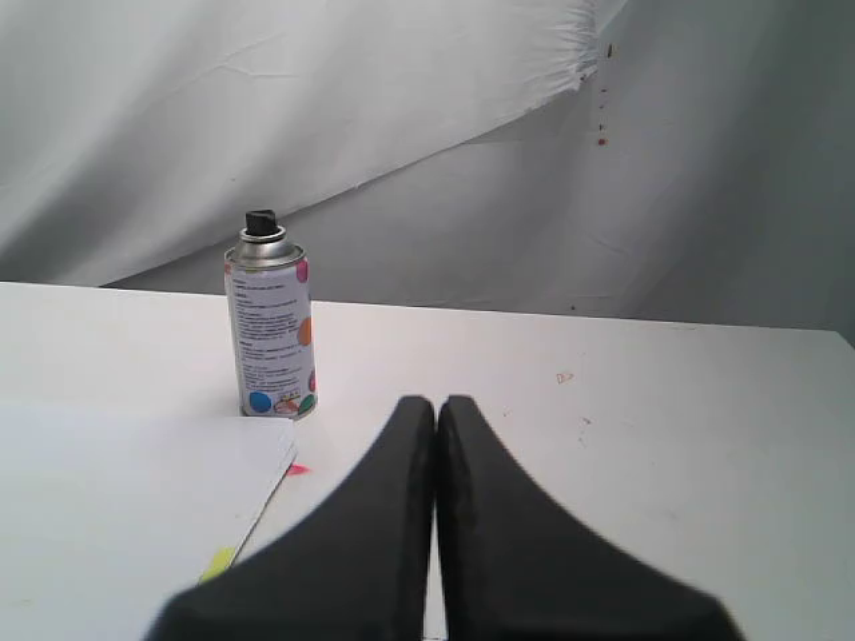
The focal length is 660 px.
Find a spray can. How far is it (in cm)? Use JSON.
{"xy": [265, 266], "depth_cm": 46.7}
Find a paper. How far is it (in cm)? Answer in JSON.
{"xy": [123, 506], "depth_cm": 42.3}
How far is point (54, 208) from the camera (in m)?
1.03
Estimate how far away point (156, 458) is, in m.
0.47
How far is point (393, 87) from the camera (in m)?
0.94
